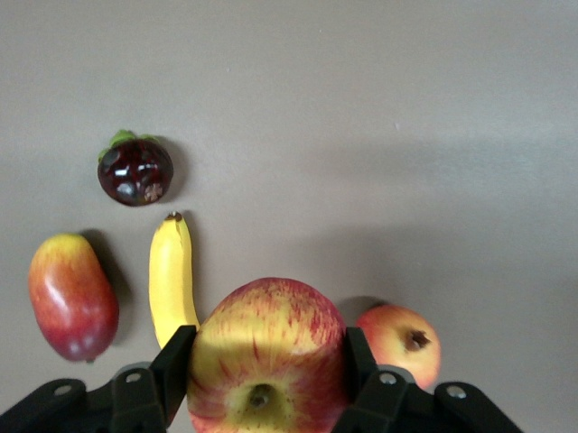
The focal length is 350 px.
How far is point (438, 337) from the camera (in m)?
0.356
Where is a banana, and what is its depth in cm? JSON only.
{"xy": [172, 278], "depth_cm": 31.5}
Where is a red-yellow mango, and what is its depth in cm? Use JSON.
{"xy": [73, 295], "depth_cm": 30.2}
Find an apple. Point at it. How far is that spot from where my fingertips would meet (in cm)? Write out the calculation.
Where the fingertips would meet: at (269, 352), depth ≈ 16.4 cm
Apple: at (266, 355), depth ≈ 12.2 cm
Ahead = object depth − fingertip depth = 12.2 − 16.4 = -4.2 cm
Right of the fingertips ≈ 0.2 cm
Down from the fingertips ≈ -1.5 cm
Straight-line distance = √(ahead² + right² + down²) = √((-4.2)² + 0.2² + (-1.5)²) = 4.5 cm
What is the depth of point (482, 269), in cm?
34.3
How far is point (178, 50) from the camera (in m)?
0.314
